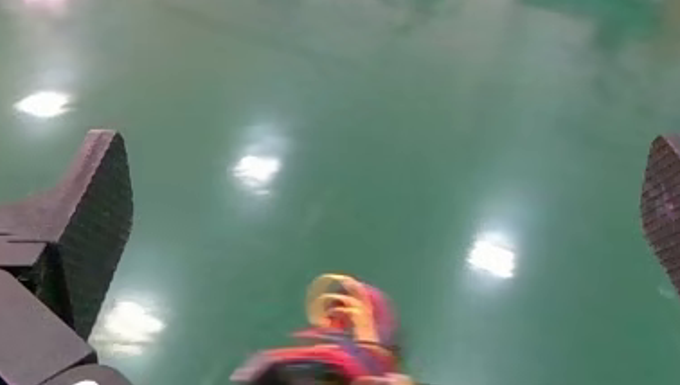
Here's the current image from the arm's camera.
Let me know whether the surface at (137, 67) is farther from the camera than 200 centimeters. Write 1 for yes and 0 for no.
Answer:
1
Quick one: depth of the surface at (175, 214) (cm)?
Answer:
191 centimeters
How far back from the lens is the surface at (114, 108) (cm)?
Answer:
223 centimeters
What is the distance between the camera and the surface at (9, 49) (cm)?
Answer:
236 centimeters
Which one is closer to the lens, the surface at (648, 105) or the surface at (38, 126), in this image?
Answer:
the surface at (38, 126)
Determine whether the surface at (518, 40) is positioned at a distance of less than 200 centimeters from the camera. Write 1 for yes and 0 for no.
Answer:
0
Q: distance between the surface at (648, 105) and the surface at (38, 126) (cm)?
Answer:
212 centimeters
